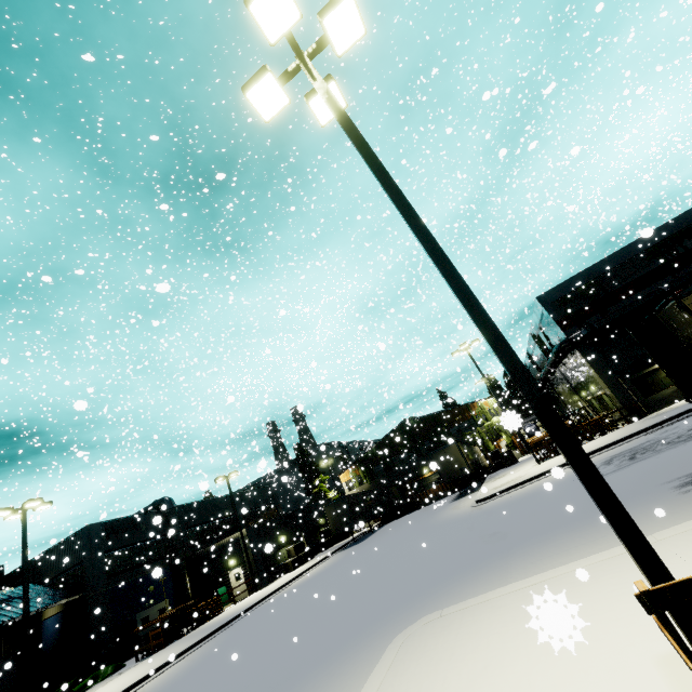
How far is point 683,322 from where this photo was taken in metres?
7.75

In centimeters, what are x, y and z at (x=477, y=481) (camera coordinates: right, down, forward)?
(1569, 1620, 4131)

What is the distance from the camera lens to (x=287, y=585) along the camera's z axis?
25.7 metres

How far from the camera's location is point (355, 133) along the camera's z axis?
17.5 feet

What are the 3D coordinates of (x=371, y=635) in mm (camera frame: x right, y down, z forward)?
(646, 7354, 8797)

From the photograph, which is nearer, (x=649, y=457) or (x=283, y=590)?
(x=649, y=457)

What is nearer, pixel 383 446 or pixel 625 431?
pixel 625 431

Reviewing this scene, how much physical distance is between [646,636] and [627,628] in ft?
0.97

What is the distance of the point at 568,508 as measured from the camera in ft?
30.5

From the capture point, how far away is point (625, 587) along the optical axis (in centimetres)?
515

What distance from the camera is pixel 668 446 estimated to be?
44.6 feet

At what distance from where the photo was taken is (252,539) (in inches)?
1220

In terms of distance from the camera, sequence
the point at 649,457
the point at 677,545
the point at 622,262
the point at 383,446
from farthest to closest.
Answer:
the point at 383,446, the point at 622,262, the point at 649,457, the point at 677,545

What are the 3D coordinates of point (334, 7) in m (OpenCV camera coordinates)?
(-0.19, -5.68, 5.79)

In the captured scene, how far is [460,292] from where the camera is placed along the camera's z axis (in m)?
4.09

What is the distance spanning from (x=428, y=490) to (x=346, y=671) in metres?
40.4

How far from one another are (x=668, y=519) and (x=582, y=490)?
6.36 meters

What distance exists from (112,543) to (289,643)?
25.9 m

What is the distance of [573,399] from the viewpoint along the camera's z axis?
125 feet

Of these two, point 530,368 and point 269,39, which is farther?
point 530,368

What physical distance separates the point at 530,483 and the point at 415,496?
27958 millimetres

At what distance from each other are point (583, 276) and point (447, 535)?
22.4m

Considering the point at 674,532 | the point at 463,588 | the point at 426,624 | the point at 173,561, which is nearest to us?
the point at 674,532
